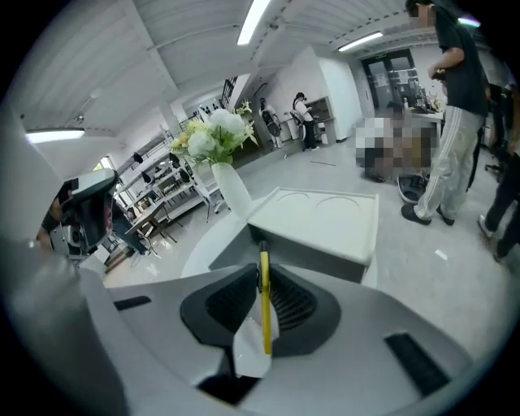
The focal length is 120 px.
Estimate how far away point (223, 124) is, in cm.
21.3
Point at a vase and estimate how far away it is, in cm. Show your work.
Pixel: (236, 194)
Opposite edges: (223, 195), (243, 184)
Size in pixels = √((243 - 223)² + (195 - 184)²) = 23 px
Actual size ≈ 6.7 cm
Depth = focal length × actual size / size in pixels = 120 × 6.7 / 23 = 35.0 cm
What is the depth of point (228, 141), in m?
0.252
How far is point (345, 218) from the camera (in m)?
0.179
